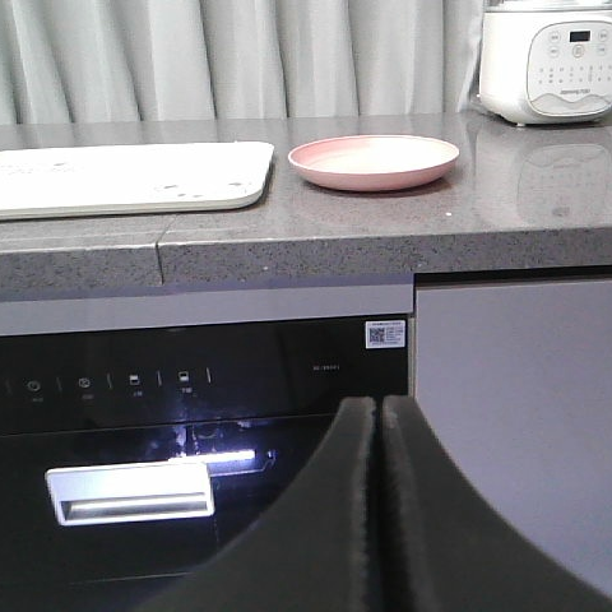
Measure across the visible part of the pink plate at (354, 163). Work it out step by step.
Actual span ≈ 19.1 cm
Opposite edges: (291, 163), (454, 163)
Apparent span = 454 - 291 = 163 px
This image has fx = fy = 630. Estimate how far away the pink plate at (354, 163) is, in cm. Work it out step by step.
Depth = focal length * actual span / apparent span = 630 * 19.1 / 163 = 73.8 cm
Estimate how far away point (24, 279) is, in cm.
55.5
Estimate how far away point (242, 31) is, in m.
1.084
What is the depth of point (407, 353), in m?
0.631
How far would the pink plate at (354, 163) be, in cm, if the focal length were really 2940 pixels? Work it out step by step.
Depth = focal length * actual span / apparent span = 2940 * 19.1 / 163 = 344.5 cm
